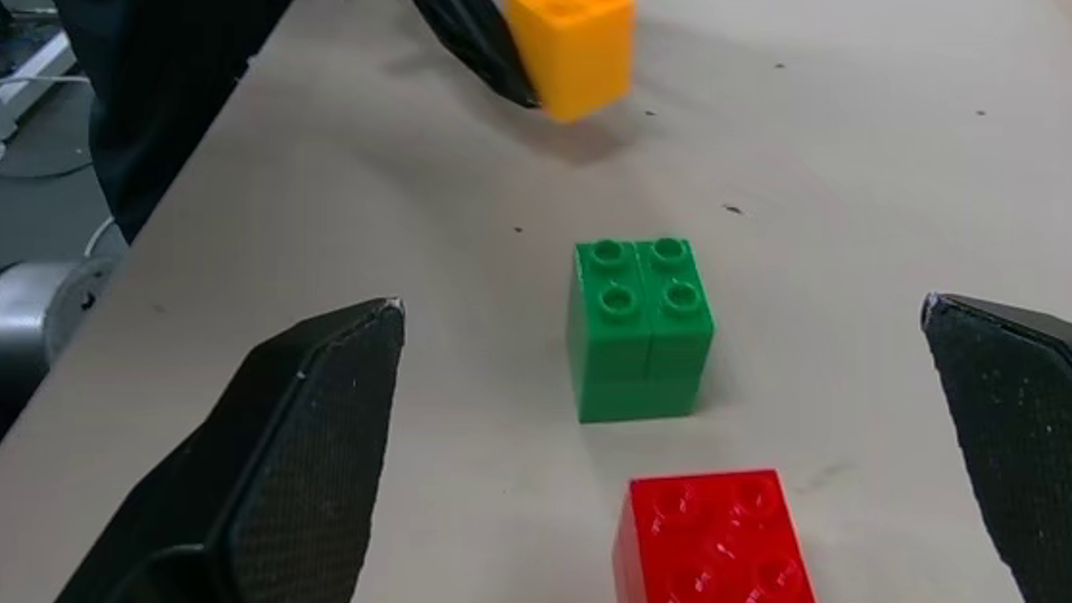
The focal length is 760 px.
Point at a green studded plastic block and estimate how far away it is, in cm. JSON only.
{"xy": [682, 323], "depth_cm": 18.2}
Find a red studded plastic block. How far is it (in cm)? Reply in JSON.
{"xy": [715, 602], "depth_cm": 14.0}
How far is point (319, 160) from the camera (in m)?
0.254
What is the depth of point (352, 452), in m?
0.082
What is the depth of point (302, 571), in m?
0.068
